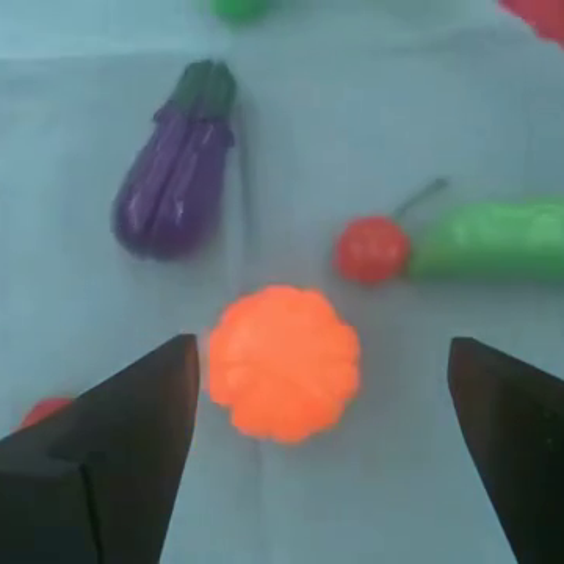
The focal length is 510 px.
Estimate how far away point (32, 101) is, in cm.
20.1
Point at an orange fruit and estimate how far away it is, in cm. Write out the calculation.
Location: (284, 361)
Opposite edges: (283, 285), (283, 442)
Apparent span = 442 - 285 = 157 px
Real span ~ 4.9 cm
Depth = focal length * real span / apparent span = 510 * 4.9 / 157 = 15.9 cm
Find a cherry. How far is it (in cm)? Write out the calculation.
Location: (372, 248)
Opposite edges: (335, 242), (406, 256)
Apparent span = sqrt((406 - 335)**2 + (256 - 242)**2) = 72 px
Real span ~ 2.5 cm
Depth = focal length * real span / apparent span = 510 * 2.5 / 72 = 17.7 cm
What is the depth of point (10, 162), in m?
0.200
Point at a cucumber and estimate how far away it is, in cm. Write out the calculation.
Location: (542, 243)
Opposite edges: (540, 281), (545, 198)
Apparent span = sqrt((545 - 540)**2 + (281 - 198)**2) = 83 px
Real span ~ 2.8 cm
Depth = focal length * real span / apparent span = 510 * 2.8 / 83 = 17.2 cm
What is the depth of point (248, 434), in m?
0.185
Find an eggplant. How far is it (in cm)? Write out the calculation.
Location: (173, 160)
Opposite edges: (158, 258), (194, 63)
Apparent span = sqrt((194 - 158)**2 + (258 - 63)**2) = 198 px
Real span ~ 7.0 cm
Depth = focal length * real span / apparent span = 510 * 7.0 / 198 = 18.0 cm
